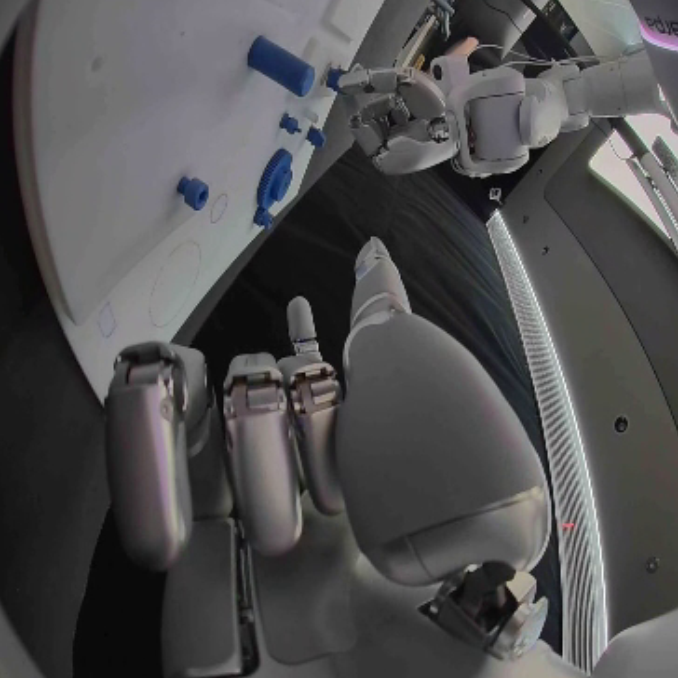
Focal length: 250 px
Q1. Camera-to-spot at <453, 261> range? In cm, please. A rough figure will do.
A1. approximately 166 centimetres

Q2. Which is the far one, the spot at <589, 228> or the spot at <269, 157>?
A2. the spot at <589, 228>

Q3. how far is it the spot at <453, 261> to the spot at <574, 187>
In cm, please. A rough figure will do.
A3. approximately 164 centimetres

